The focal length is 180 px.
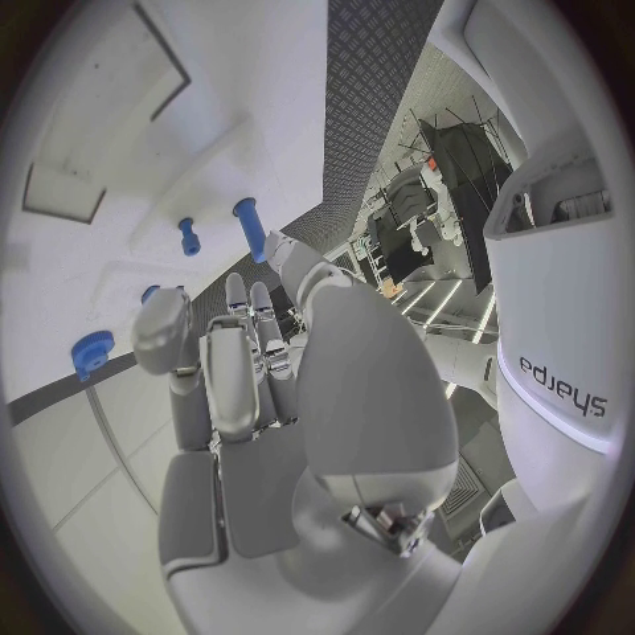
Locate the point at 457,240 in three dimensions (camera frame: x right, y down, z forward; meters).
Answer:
(2.111, -0.888, 1.993)

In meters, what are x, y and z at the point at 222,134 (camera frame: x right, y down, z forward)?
(-0.049, -0.080, 0.071)

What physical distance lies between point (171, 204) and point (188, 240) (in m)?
0.023

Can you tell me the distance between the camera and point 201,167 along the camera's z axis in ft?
0.259

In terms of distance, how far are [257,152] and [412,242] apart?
8.076 feet

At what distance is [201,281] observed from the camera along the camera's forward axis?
0.661ft

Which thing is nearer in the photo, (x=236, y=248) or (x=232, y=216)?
(x=232, y=216)

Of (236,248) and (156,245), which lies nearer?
(156,245)

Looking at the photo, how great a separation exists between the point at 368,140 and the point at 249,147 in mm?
131

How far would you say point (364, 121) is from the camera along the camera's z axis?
0.381 feet

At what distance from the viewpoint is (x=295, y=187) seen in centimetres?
16.4

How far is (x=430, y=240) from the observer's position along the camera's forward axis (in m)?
1.747

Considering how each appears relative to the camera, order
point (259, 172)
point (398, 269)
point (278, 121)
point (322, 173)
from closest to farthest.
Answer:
point (278, 121) → point (259, 172) → point (322, 173) → point (398, 269)

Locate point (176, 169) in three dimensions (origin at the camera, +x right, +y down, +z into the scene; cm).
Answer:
(-7.4, -6.4, 6.8)

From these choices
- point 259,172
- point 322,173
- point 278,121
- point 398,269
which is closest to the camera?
point 278,121

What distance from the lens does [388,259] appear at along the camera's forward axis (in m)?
2.241

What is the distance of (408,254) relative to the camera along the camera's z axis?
86.66 inches

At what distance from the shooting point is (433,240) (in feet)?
5.679

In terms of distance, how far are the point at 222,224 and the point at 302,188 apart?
89 mm

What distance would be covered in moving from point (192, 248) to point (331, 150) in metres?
0.139

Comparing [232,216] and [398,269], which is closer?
[232,216]

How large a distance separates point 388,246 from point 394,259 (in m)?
0.185

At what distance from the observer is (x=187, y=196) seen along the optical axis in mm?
88
